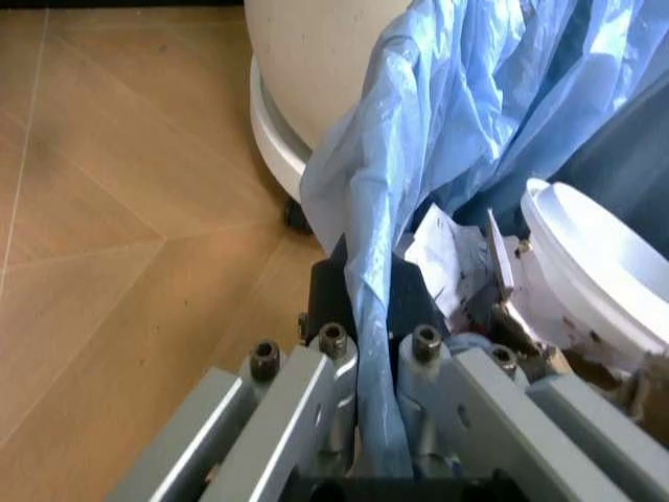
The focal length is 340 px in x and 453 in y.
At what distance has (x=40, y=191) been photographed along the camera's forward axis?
483mm

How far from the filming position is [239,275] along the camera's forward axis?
488 mm

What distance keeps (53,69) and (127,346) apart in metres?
0.418

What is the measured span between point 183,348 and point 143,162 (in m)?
0.244

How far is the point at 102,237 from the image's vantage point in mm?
470

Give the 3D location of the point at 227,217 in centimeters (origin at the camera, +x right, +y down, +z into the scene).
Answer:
(-15.8, -4.1, 52.0)

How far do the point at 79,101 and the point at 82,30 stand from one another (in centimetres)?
14.2

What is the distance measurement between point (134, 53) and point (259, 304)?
1.456 ft

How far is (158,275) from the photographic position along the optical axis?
1.524 ft

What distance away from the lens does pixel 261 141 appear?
0.492 meters

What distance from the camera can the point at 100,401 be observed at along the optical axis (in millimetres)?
395

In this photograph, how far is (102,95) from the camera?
0.570 meters

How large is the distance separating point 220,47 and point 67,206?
35.1 centimetres

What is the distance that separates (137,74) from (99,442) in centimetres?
46.4

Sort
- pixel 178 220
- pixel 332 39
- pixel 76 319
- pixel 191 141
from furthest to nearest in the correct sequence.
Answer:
pixel 191 141 → pixel 178 220 → pixel 76 319 → pixel 332 39

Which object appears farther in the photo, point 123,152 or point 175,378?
point 123,152

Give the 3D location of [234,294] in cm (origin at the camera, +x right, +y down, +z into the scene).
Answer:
(-13.5, 4.4, 47.6)

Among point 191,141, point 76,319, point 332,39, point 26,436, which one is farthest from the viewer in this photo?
point 191,141

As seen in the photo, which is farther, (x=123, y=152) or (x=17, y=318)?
(x=123, y=152)

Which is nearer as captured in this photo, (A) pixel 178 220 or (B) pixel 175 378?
(B) pixel 175 378

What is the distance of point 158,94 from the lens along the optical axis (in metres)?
0.592

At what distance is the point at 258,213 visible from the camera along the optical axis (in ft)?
1.749

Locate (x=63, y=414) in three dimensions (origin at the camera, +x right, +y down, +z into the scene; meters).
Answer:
(-0.305, 0.139, 0.383)
